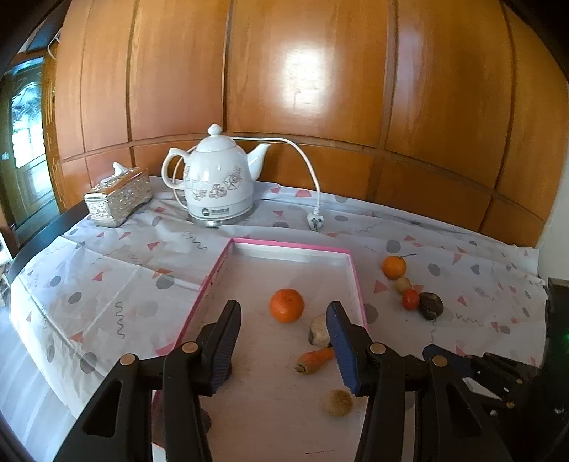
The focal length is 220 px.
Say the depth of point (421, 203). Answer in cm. approx. 46.9 centimeters
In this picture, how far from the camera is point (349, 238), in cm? approx. 38.4 centimeters
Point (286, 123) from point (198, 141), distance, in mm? approx. 248 millimeters
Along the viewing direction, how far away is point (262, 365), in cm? approx. 19.6 centimeters
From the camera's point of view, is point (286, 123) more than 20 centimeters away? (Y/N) Y
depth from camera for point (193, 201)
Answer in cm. approx. 39.5 centimeters
